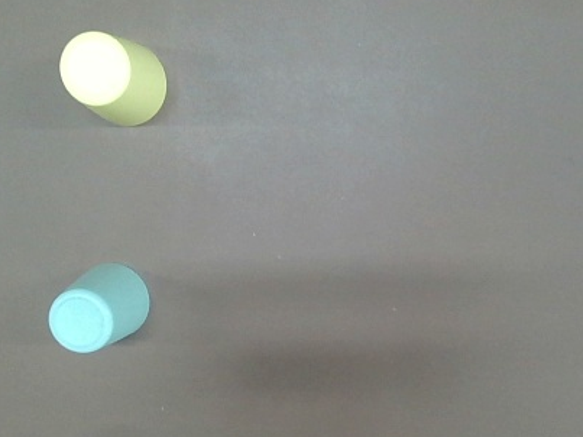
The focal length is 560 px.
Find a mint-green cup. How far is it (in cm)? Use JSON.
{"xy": [103, 307], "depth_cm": 47.1}
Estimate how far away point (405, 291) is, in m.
0.547
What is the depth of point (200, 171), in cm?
53.3
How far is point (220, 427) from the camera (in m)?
0.578
